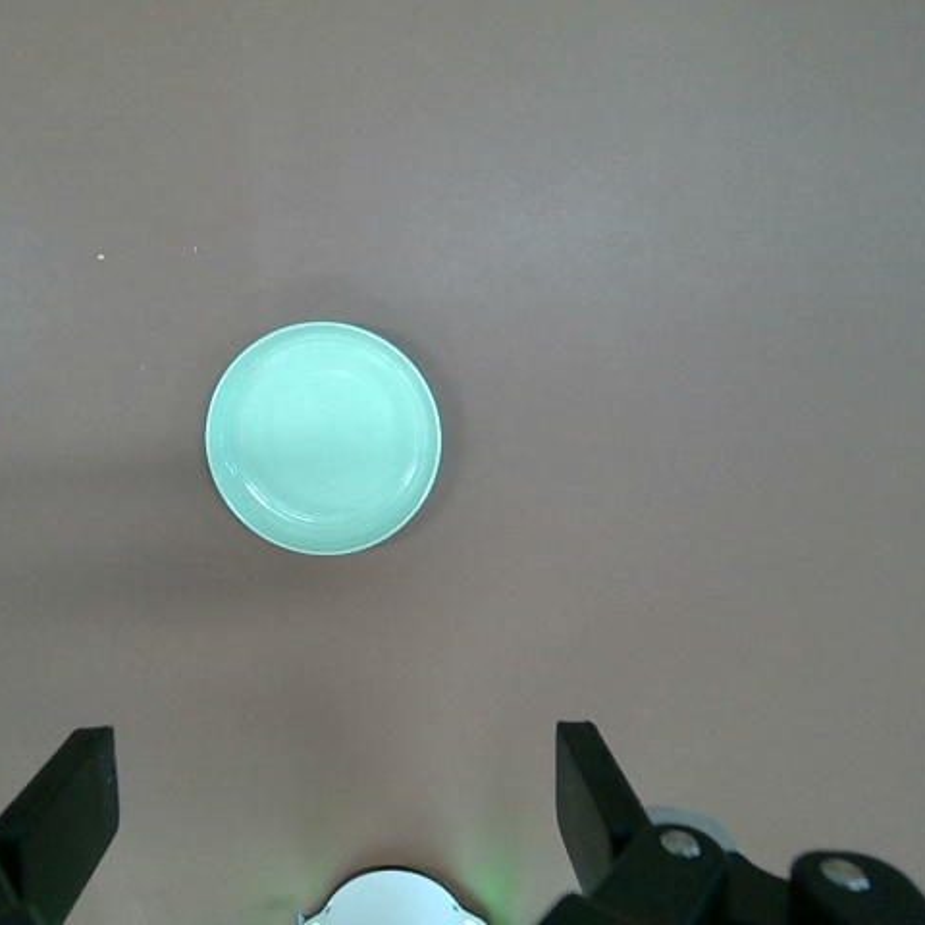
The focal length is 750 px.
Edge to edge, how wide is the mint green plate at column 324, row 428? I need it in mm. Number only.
197
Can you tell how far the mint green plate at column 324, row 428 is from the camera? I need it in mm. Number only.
647
